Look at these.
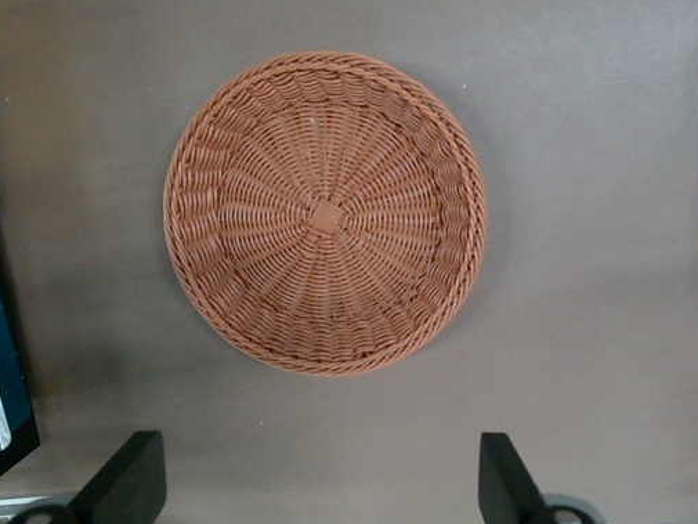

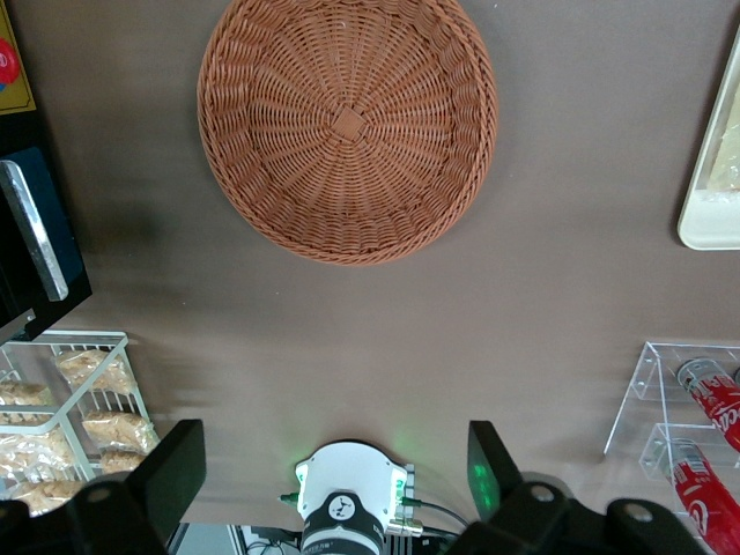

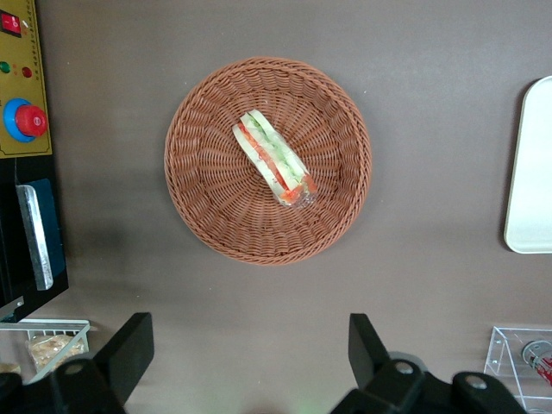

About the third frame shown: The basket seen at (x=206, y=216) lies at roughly 52 centimetres from the camera.
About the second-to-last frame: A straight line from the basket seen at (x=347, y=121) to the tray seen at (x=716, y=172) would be 40 centimetres long.
